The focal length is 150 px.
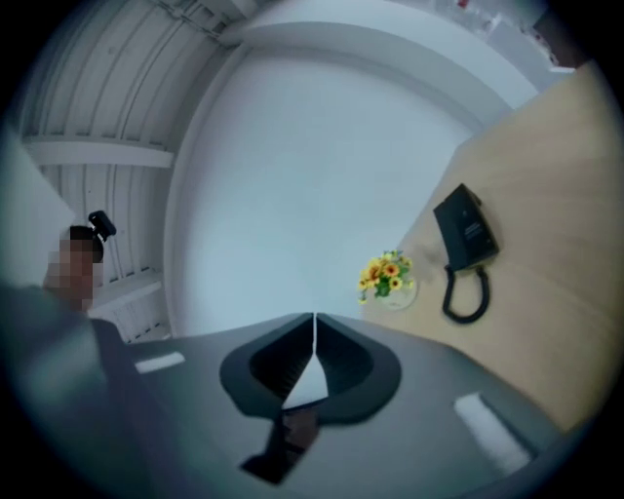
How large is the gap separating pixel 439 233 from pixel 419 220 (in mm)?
206

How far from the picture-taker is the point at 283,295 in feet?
3.218

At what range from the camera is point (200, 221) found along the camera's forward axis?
1.056m

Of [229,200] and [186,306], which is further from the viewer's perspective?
[186,306]

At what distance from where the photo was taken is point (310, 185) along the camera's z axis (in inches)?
29.79

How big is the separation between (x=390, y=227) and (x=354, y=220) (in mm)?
187

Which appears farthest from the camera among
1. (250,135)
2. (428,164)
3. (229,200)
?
(229,200)

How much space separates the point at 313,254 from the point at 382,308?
47.7 cm

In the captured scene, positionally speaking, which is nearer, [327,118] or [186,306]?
[327,118]

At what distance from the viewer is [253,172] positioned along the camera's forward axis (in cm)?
82.8

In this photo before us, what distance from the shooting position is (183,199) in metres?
1.060

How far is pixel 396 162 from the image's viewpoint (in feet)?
1.980

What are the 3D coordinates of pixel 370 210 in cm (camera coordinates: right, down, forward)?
(29.2, -18.0, 69.8)

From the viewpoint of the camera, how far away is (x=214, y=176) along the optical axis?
91.3 centimetres

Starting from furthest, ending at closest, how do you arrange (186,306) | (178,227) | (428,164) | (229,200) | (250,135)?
(186,306), (178,227), (229,200), (250,135), (428,164)

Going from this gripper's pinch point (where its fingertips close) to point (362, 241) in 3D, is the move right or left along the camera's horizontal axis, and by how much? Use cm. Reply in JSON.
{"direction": "right", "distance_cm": 26.7}

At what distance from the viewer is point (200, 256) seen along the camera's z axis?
116.1cm

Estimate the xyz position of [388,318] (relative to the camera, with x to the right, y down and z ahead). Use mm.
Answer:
(241, 230, 410)

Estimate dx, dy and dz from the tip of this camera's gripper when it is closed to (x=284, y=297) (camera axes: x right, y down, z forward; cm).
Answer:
(-19.0, 30.8, 87.8)

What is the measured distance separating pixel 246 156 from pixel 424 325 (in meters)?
1.156

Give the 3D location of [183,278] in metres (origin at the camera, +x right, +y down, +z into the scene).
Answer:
(-1.484, 0.373, 1.359)

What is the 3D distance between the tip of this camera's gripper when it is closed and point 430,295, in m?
0.369

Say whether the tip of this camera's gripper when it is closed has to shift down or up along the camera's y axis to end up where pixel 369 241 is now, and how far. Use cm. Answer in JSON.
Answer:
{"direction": "up", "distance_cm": 7.8}

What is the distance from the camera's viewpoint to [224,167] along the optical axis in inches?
34.31

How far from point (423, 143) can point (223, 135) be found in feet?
4.135

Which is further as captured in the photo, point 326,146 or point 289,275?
point 289,275

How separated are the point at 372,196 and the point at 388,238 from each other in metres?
0.226
